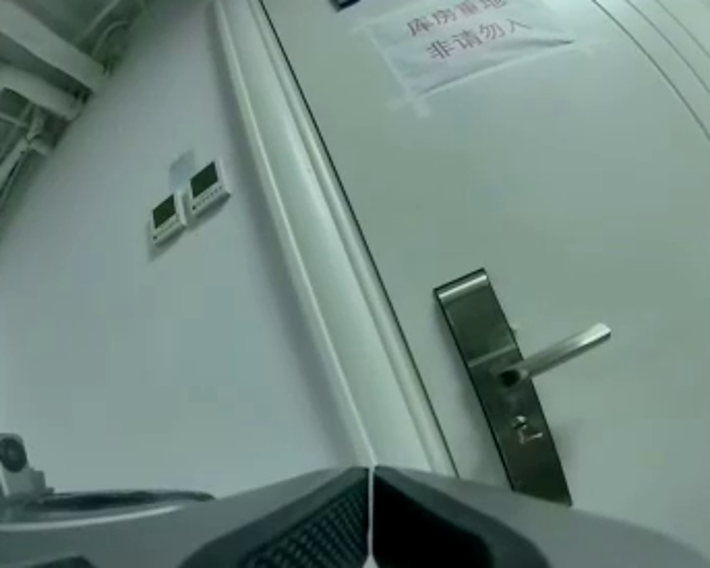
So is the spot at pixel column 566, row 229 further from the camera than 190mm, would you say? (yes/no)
yes
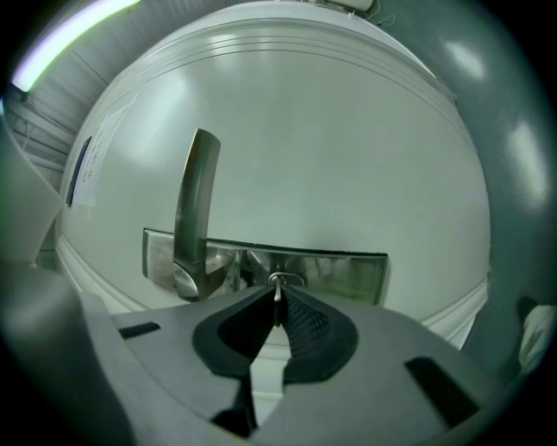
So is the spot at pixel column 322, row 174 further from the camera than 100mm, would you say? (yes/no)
yes
